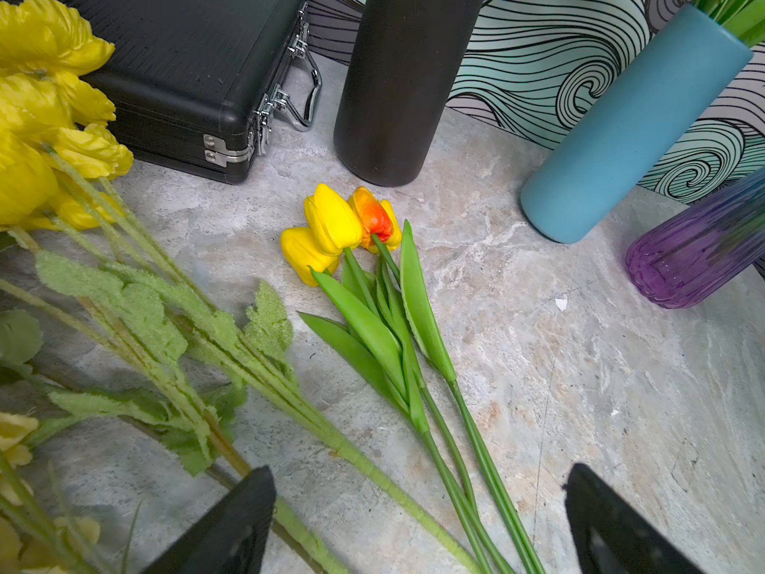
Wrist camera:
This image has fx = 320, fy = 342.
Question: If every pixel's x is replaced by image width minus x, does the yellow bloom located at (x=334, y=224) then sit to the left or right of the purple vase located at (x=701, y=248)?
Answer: Right.

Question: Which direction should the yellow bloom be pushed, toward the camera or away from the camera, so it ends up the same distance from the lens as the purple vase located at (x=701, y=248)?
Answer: Away from the camera.

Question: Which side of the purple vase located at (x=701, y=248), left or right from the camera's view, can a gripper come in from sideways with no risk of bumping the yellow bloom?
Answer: Right.

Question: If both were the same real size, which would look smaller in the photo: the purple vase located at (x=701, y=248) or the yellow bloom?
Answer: The purple vase.

